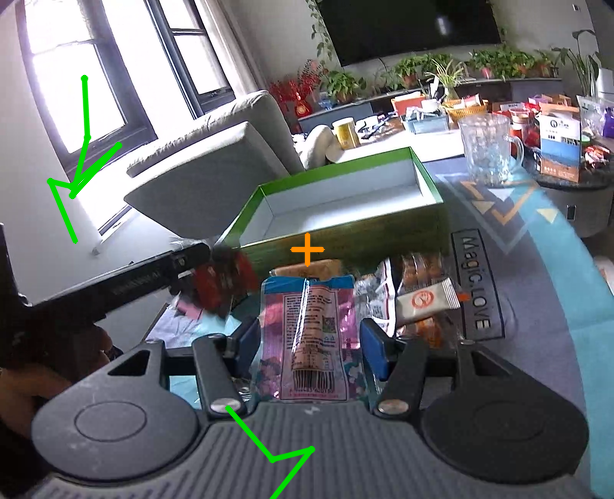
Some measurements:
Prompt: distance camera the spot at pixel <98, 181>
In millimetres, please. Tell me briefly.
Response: Estimated at 1084 mm.

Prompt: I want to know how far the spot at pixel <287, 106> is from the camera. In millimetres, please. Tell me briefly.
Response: 2445 mm or so.

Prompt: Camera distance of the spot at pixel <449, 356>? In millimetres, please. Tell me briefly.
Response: It's about 80 mm away.

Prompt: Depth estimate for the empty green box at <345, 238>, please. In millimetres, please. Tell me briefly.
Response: I'd say 301 mm.

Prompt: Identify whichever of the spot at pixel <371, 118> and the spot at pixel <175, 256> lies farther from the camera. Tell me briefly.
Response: It's the spot at pixel <371, 118>.

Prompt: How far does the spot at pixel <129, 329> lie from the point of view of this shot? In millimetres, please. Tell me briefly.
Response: The spot at pixel <129, 329> sits about 1070 mm away.

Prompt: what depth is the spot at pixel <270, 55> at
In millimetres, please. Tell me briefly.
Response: About 2241 mm from the camera.

